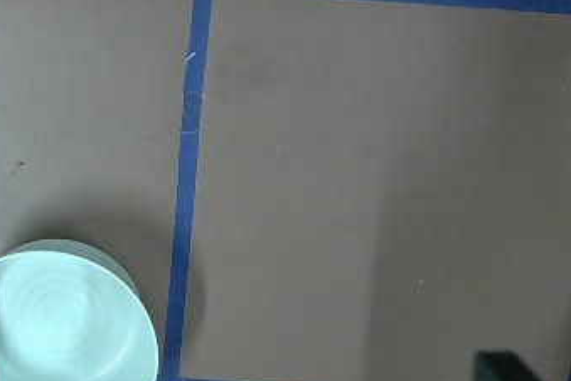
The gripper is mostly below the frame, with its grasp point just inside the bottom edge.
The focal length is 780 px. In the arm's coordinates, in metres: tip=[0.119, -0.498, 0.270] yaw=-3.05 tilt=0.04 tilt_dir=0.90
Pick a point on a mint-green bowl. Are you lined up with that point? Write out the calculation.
Mint-green bowl: pixel (54, 311)
Spot straight below the gripper: (208, 127)
Offset right in the image: about -0.090 m
Offset up in the image: about -0.108 m
Image right, in the arm's axes = (cos(yaw), sin(yaw)) = (cos(-3.05), sin(-3.05)) = (-0.996, -0.091)
Image up, in the arm's axes = (-sin(yaw), cos(yaw)) = (0.091, -0.996)
Move = offset right * image right + offset up * image up = -0.090 * (-0.996, -0.091) + (-0.108) * (0.091, -0.996) = (0.080, 0.116) m
Goal = tip + move = (0.119, -0.498) + (0.080, 0.116) = (0.199, -0.382) m
Length of the move = sqrt(0.080^2 + 0.116^2) = 0.141 m
Lined up (within 0.02 m)? 0.141 >= 0.02, so no
